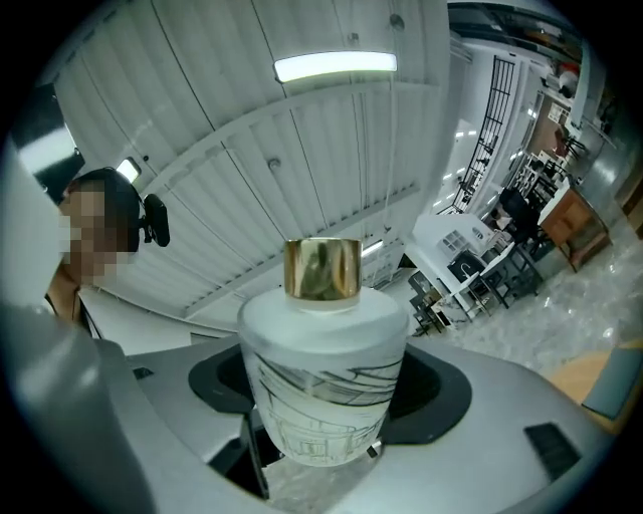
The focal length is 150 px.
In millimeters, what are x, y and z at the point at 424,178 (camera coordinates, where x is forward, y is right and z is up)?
(2401, 1890, 1506)

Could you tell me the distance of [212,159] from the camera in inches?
43.25

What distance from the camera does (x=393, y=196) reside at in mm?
2652

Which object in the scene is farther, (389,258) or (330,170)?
(389,258)

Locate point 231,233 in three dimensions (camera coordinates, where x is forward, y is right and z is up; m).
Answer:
(1.817, -1.237, 0.315)

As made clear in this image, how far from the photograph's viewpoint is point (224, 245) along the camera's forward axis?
6.205ft

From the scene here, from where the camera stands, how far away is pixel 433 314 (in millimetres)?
3816

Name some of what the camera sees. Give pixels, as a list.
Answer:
- single frosted white bottle [325,360]

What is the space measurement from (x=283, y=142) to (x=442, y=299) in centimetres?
431.9

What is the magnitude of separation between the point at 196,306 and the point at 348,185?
3.506 meters

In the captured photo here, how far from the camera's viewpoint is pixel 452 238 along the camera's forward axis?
4163mm

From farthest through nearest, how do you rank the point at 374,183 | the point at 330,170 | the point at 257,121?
the point at 374,183 → the point at 330,170 → the point at 257,121

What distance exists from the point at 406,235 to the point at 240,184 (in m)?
4.050

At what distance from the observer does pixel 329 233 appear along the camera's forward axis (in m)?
2.548

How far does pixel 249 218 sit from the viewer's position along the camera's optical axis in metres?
1.792

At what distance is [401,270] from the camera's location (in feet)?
20.521

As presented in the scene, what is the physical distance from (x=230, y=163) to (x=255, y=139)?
34.0 cm

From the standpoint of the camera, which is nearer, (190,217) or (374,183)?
(190,217)
